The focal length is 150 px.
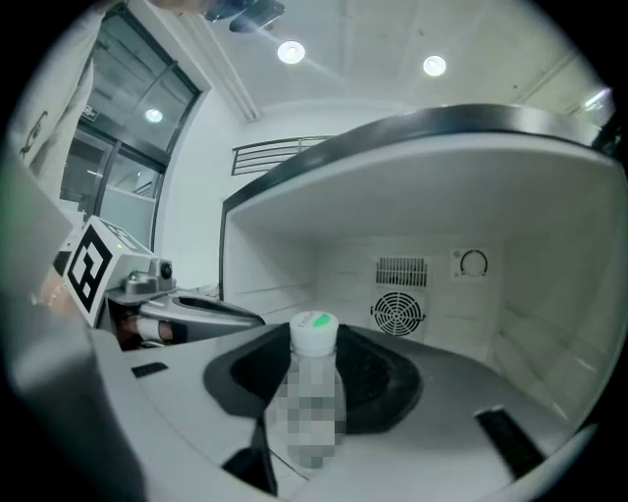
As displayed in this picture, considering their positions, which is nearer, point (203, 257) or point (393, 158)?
point (393, 158)

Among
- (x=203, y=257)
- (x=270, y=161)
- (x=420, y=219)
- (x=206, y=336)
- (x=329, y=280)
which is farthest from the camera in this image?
(x=270, y=161)

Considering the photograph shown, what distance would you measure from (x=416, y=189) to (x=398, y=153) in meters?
0.039

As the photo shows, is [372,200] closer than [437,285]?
Yes

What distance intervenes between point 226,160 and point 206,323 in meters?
3.958

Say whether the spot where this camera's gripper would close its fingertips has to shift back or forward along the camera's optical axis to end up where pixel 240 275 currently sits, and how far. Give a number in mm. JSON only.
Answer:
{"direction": "forward", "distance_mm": 89}

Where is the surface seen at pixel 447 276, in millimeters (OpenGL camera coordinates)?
(212, -40, -190)

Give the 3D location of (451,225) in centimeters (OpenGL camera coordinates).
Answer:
(17.7, 3.3, -15.1)

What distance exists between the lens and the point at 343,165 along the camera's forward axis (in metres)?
0.078

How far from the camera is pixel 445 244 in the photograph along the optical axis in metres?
0.194

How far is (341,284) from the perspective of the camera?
1.005 feet

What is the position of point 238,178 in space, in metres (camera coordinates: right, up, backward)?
(-1.648, 1.546, -2.739)

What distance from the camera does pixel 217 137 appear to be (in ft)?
7.626

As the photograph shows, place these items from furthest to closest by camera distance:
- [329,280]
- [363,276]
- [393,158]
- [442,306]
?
1. [329,280]
2. [363,276]
3. [442,306]
4. [393,158]

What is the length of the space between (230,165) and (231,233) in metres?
3.917

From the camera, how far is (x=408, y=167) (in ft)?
0.216

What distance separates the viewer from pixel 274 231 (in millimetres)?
225

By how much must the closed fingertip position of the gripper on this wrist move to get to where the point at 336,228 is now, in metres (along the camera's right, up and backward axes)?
(0.036, 0.087, -0.110)

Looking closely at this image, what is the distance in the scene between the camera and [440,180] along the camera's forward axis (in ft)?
0.231

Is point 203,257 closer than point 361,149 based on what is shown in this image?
No

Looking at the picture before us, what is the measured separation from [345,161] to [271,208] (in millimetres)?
91

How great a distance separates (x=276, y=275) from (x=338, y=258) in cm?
13.7

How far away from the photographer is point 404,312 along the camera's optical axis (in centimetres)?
22.0

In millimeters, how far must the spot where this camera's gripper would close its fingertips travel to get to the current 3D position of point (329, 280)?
221

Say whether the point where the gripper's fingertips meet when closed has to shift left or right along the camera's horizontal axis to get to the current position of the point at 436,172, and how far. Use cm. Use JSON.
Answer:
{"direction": "right", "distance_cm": 7.5}

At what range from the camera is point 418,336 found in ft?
0.680

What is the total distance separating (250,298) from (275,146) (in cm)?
373.8
